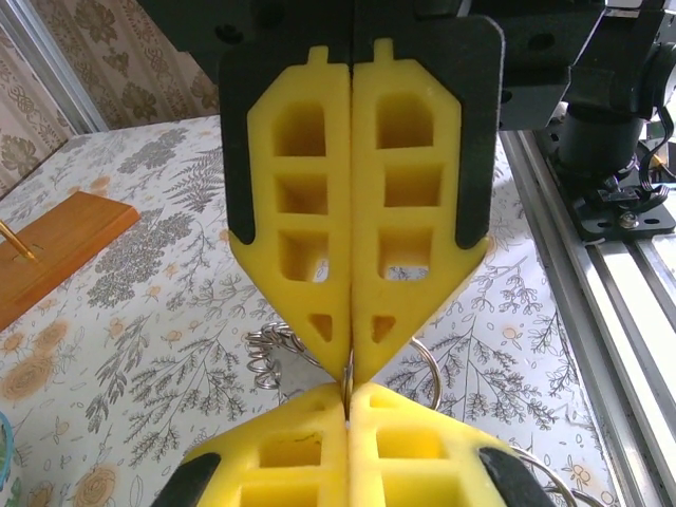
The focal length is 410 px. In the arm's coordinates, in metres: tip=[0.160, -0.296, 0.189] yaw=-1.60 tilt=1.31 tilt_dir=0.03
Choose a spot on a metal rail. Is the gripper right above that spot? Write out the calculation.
Metal rail: pixel (590, 264)
Going straight down, the gripper lands at: (349, 404)
Offset right in the picture ≈ 0.163 m
Offset up in the picture ≈ 0.190 m
Picture right, in the arm's axes = (cos(yaw), sin(yaw)) = (cos(-1.60), sin(-1.60)) = (-0.029, -1.000)
Picture up, in the arm's axes = (-sin(yaw), cos(yaw)) = (1.000, -0.029)
Move = offset right * picture right + offset up * picture up = 0.163 * (-0.029, -1.000) + 0.190 * (1.000, -0.029) = (0.185, -0.169) m
Target = tip + move = (0.160, -0.296) + (0.185, -0.169) = (0.345, -0.465) m
Distance to move = sqrt(0.185^2 + (-0.169)^2) = 0.251 m
Lined up (within 0.02 m)? 0.251 >= 0.02, so no
